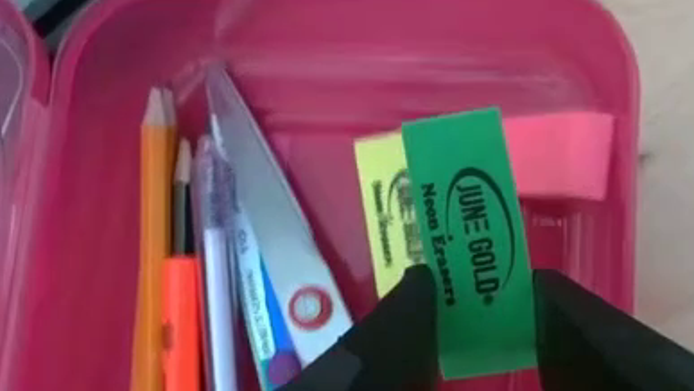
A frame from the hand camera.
From the camera, how far is the pink eraser at (x=553, y=151)? [cm] A rough figure will do.
~13 cm.

I'd like the distance from the camera to the green eraser at (x=472, y=241). [cm] A rough figure will do.
~10 cm.

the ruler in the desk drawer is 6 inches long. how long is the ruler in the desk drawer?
the ruler in the desk drawer is 6 inches long.

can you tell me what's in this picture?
it shows a pink plastic box of stationery, with pencils, pens and scissors on the left and some colorful erasers on the right next to dark gripper fingers.

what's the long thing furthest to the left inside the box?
it's a yellow-orange pencil.

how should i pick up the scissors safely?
keep your grip away from the edges and tip of the blades, and lift them slowly so the pens next to them don't get dragged along.

